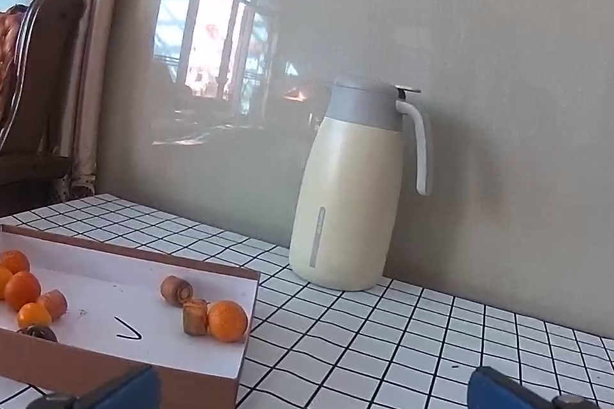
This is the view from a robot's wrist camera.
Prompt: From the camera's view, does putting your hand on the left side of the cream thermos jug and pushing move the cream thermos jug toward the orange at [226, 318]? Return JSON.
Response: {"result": "no"}

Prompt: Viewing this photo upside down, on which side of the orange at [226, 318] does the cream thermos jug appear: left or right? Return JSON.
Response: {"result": "left"}

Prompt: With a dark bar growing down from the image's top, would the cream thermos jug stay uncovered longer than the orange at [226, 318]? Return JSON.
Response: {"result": "no"}

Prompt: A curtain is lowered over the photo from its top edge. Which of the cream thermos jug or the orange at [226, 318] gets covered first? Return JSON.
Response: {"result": "the cream thermos jug"}

